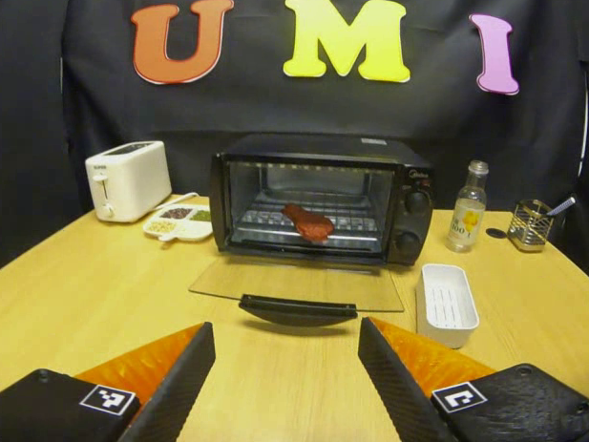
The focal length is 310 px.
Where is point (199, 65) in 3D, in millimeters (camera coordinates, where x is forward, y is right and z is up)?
(665, -245, 453)

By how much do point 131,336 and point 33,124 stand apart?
2.467ft

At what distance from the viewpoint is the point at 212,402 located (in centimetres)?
22.6

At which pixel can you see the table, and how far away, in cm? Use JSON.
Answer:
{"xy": [63, 297], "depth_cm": 33.3}

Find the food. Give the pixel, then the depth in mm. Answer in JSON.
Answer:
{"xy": [308, 222], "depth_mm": 462}

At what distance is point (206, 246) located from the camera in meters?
0.511

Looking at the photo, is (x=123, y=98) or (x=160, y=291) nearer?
(x=160, y=291)

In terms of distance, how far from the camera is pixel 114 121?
0.708 metres

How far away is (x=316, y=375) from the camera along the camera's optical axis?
266mm

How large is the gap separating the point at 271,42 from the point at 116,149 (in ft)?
1.605

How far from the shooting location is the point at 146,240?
0.521m

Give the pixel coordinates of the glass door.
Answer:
[297,285]

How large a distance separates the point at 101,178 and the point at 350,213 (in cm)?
48.6

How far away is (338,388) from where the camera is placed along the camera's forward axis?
0.249 meters

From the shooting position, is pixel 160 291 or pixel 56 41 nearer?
pixel 160 291

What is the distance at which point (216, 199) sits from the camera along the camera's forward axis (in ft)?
1.451

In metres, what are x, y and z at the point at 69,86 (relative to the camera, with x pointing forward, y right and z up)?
(0.635, -0.672, 0.438)

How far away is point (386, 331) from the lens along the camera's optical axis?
0.421 ft

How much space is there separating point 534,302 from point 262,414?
396 millimetres
